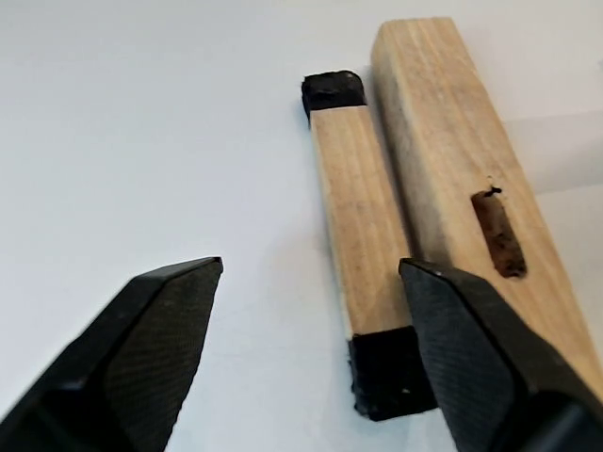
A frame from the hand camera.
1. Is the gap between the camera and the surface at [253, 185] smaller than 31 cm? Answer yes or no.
Yes
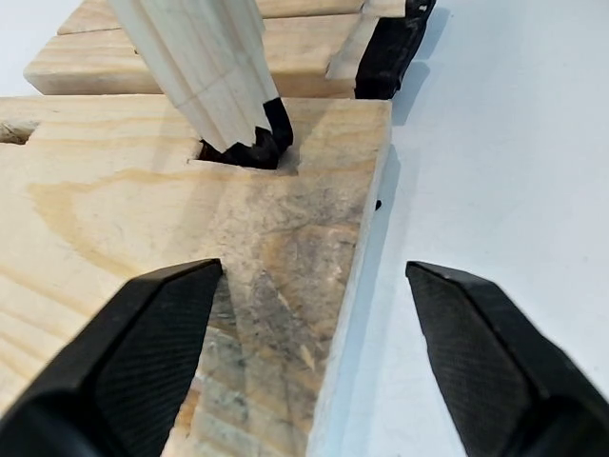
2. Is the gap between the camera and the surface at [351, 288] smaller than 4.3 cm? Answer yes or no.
No
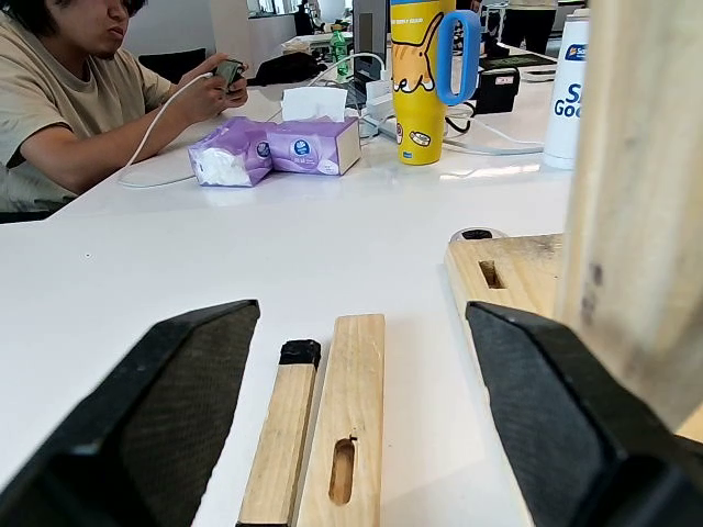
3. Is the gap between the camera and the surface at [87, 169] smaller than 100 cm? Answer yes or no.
Yes
